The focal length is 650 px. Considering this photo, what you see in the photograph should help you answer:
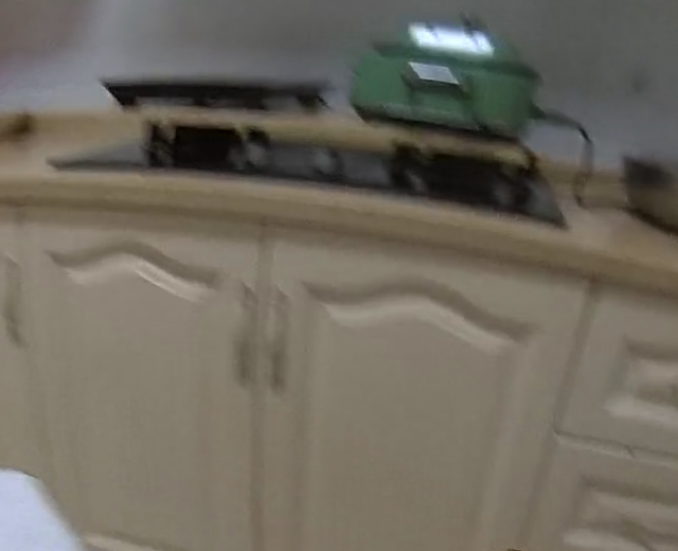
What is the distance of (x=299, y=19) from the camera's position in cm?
147.4

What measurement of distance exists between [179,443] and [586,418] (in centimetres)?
70.8

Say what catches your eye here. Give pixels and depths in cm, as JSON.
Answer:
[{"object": "cream kitchen cabinetry", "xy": [296, 368], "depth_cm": 106.0}]

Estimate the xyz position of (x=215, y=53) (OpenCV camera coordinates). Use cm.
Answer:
(-30.9, -54.3, 153.8)

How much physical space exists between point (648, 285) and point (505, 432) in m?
0.327

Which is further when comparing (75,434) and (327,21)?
(327,21)

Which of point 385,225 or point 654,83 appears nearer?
point 385,225

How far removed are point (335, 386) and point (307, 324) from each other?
0.363 ft

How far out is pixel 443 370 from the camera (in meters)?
1.000

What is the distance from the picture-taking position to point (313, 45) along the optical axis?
148.2 centimetres

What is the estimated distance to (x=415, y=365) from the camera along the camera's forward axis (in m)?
1.011

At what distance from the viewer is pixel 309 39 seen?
58.28 inches

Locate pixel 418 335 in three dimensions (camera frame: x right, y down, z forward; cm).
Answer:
(12.0, 9.0, 99.4)

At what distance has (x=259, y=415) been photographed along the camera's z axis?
1.103 metres

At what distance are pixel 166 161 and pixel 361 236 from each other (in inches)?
13.27

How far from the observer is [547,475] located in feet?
3.313

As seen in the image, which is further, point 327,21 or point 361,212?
point 327,21

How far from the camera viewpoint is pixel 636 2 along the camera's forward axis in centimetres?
127.3
